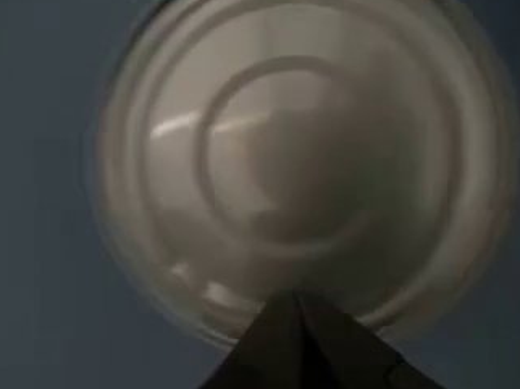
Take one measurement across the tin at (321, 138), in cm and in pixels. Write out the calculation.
Physical size ≈ 10.4 cm
Edges: (95, 154), (517, 126)
Apparent size = √((517 - 95)² + (154 - 126)²) = 423 px
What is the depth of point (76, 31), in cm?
15.2
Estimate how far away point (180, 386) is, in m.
0.16
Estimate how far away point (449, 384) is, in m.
0.14
